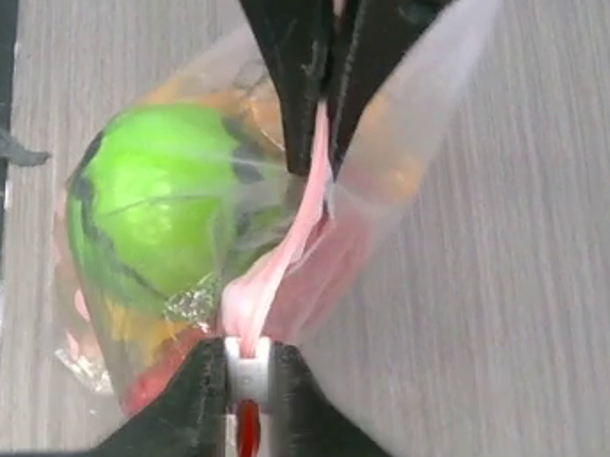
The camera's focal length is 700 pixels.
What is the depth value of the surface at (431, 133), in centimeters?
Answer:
That's 51.9 centimeters.
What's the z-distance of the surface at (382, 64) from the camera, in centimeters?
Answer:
Depth: 15.3 centimeters.
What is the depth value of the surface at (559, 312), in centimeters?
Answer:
About 50.8 centimeters from the camera.
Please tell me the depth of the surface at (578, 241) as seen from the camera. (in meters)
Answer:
0.530 meters.
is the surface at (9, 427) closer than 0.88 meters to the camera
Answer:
yes
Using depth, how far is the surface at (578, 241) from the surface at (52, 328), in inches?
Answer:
Looks like 15.0 inches.
